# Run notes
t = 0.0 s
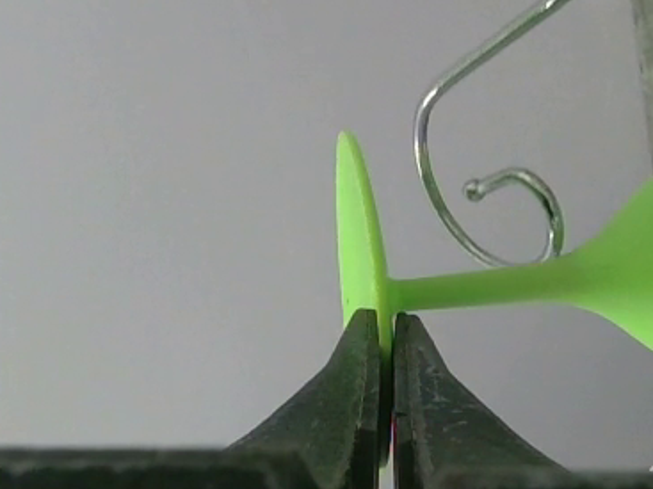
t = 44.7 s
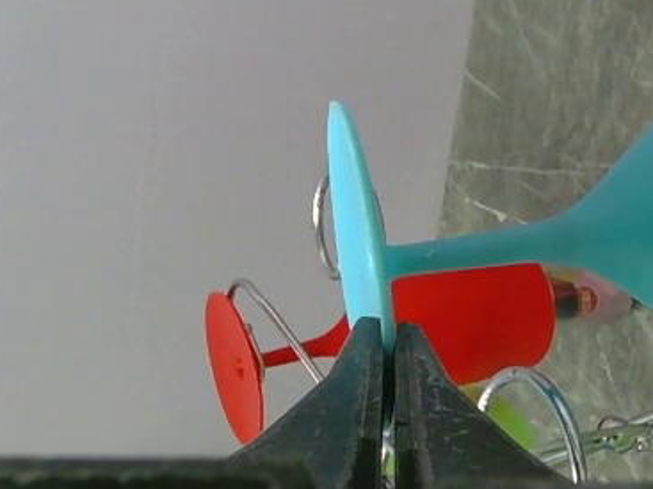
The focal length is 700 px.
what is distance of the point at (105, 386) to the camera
About 622 millimeters
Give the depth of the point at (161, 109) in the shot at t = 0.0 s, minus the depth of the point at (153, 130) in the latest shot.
-126 millimeters
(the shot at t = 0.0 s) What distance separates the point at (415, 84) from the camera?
About 499 millimeters
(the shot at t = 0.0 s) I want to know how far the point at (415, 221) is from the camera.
About 522 millimeters
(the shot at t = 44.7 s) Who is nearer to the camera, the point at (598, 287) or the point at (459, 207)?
The point at (598, 287)
